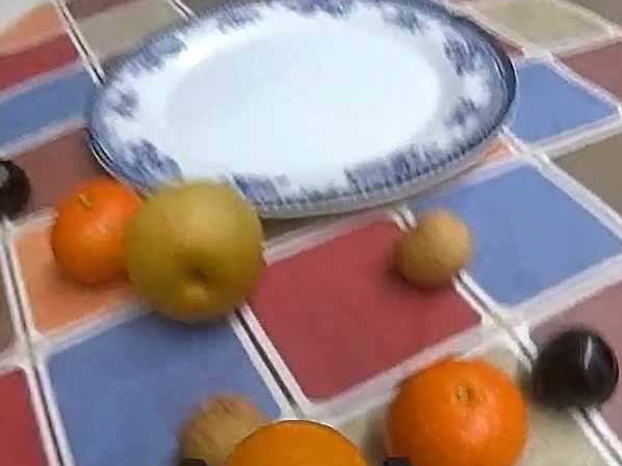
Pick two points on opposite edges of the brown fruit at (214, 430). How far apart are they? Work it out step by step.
Real size ≈ 2.4 cm
Opposite edges: (186, 458), (247, 400)
Size in the image = √((247 − 186)² + (458 − 400)²) = 84 px
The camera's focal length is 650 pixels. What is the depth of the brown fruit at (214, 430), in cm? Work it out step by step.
Distance from the camera = focal length × real size ÷ size in the image = 650 × 2.4 ÷ 84 = 18.6 cm
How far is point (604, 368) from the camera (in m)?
0.17
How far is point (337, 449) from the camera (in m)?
0.11
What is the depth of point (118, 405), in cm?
20.8
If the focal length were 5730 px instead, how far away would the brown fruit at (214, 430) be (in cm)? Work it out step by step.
Distance from the camera = focal length × real size ÷ size in the image = 5730 × 2.4 ÷ 84 = 163.7 cm
